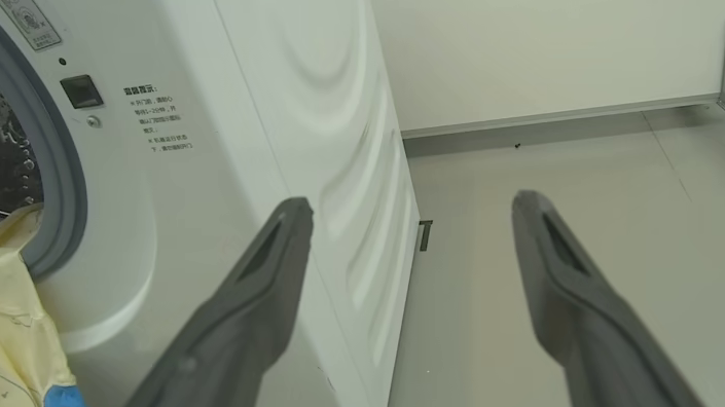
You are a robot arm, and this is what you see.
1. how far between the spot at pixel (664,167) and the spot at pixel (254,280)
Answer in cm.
87.5
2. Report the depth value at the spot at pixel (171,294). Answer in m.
0.419
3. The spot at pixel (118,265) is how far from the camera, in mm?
438
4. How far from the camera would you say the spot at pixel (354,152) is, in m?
0.548
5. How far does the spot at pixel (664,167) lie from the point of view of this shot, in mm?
786
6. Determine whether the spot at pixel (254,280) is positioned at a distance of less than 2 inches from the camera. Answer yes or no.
No.
